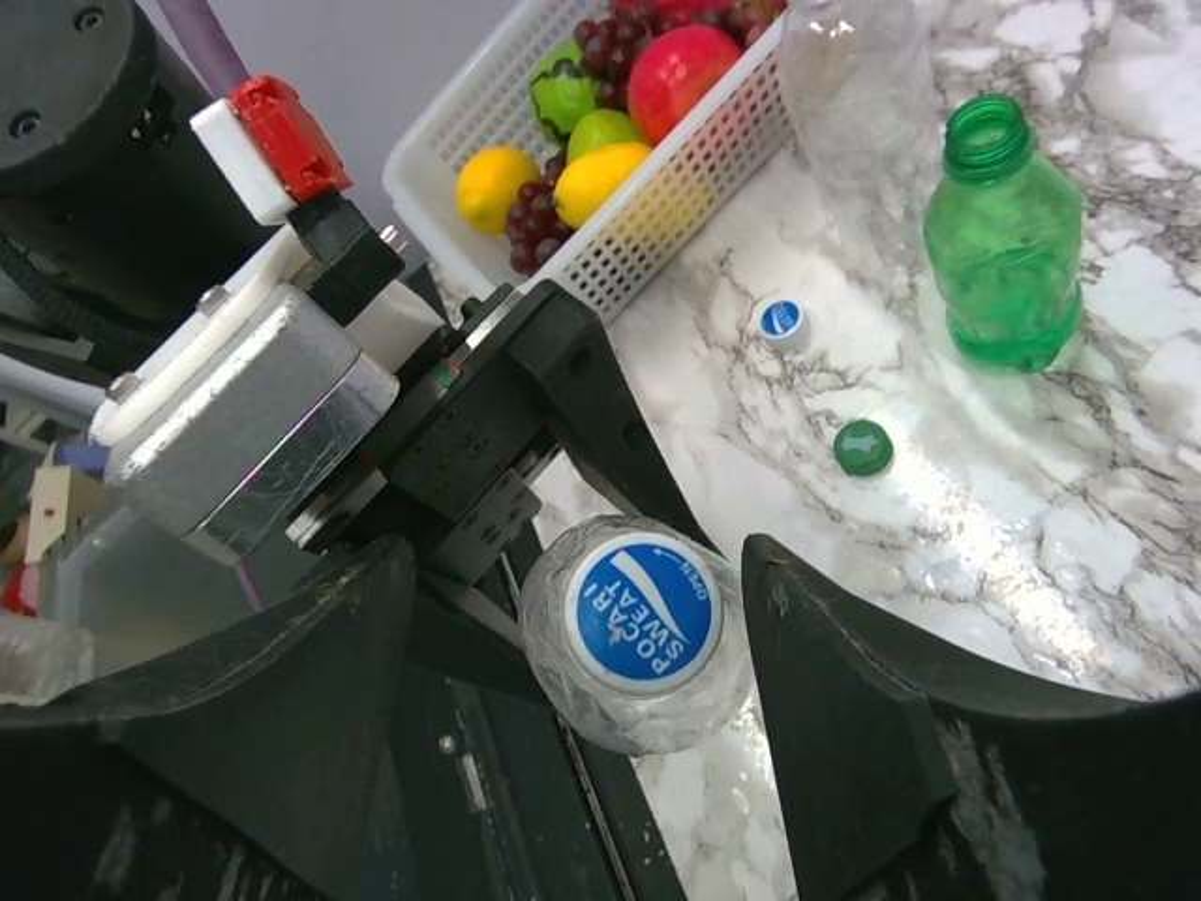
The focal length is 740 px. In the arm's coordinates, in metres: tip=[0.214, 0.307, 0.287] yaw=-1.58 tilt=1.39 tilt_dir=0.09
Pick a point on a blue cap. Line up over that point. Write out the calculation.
Blue cap: at (644, 599)
Spot straight below the gripper: (575, 551)
Error right in the image ≈ 0.017 m
Error up in the image ≈ -0.014 m
Image right, in the arm's axes = (cos(yaw), sin(yaw)) = (cos(-1.58), sin(-1.58)) = (-0.009, -1.000)
Image up, in the arm's axes = (-sin(yaw), cos(yaw)) = (1.000, -0.009)
Move = error right · image right + error up · image up = 0.017 · (-0.009, -1.000) + (-0.014) · (1.000, -0.009) = (-0.014, -0.017) m
New position = tip + move = (0.214, 0.307) + (-0.014, -0.017) = (0.200, 0.290) m
Length of the move = √((-0.014)² + (-0.017)²) = 0.022 m
Lined up before the move (within 0.02 m)? 0.022 ≥ 0.02, so no
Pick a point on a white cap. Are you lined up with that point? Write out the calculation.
White cap: at (781, 323)
Spot straight below the gripper: (575, 551)
Error right in the image ≈ -0.008 m (measured in the arm's xy plane; from this camera angle, the point appears right of the landing spot)
Error up in the image ≈ 0.231 m
Image right, in the arm's axes = (cos(yaw), sin(yaw)) = (cos(-1.58), sin(-1.58)) = (-0.009, -1.000)
Image up, in the arm's axes = (-sin(yaw), cos(yaw)) = (1.000, -0.009)
Move = error right · image right + error up · image up = -0.008 · (-0.009, -1.000) + 0.231 · (1.000, -0.009) = (0.231, 0.006) m
New position = tip + move = (0.214, 0.307) + (0.231, 0.006) = (0.445, 0.313) m
Length of the move = √(0.231² + 0.006²) = 0.231 m
Lined up (within 0.02 m)? 0.231 ≥ 0.02, so no
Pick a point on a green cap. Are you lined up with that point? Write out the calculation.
Green cap: at (860, 445)
Spot straight below the gripper: (575, 551)
Error right in the image ≈ 0.023 m
Error up in the image ≈ 0.139 m
Image right, in the arm's axes = (cos(yaw), sin(yaw)) = (cos(-1.58), sin(-1.58)) = (-0.009, -1.000)
Image up, in the arm's axes = (-sin(yaw), cos(yaw)) = (1.000, -0.009)
Move = error right · image right + error up · image up = 0.023 · (-0.009, -1.000) + 0.139 · (1.000, -0.009) = (0.139, -0.024) m
New position = tip + move = (0.214, 0.307) + (0.139, -0.024) = (0.353, 0.283) m
Length of the move = √(0.139² + (-0.024)²) = 0.141 m
Lined up (within 0.02 m)? 0.141 ≥ 0.02, so no
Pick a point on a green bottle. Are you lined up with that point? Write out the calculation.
Green bottle: at (1006, 214)
Spot straight below the gripper: (575, 551)
Error right in the image ≈ 0.110 m
Error up in the image ≈ 0.164 m
Image right, in the arm's axes = (cos(yaw), sin(yaw)) = (cos(-1.58), sin(-1.58)) = (-0.009, -1.000)
Image up, in the arm's axes = (-sin(yaw), cos(yaw)) = (1.000, -0.009)
Move = error right · image right + error up · image up = 0.110 · (-0.009, -1.000) + 0.164 · (1.000, -0.009) = (0.163, -0.111) m
New position = tip + move = (0.214, 0.307) + (0.163, -0.111) = (0.377, 0.196) m
Length of the move = √(0.163² + (-0.111)²) = 0.197 m
Lined up (within 0.02 m)? 0.197 ≥ 0.02, so no
